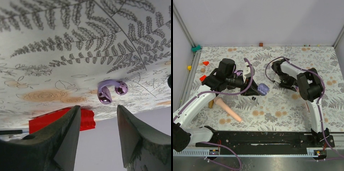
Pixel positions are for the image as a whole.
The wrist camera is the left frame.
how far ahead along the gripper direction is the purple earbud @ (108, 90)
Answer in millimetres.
13 millimeters
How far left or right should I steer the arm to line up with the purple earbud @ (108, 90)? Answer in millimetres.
Right 9 millimeters
